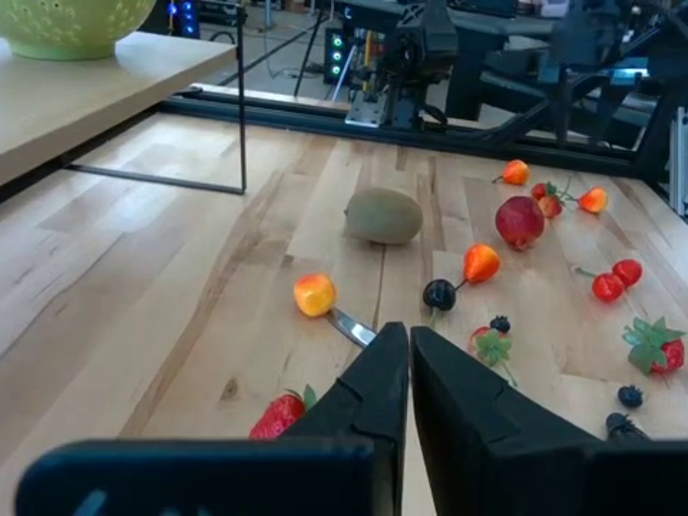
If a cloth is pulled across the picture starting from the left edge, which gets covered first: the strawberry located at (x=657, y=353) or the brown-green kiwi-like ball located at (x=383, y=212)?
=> The brown-green kiwi-like ball.
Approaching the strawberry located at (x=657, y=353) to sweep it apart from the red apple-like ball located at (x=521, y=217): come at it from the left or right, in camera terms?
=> Left.
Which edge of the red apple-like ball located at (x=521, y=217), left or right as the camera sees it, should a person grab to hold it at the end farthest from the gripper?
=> Right.
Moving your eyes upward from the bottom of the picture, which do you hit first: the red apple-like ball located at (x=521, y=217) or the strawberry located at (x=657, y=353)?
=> The strawberry.
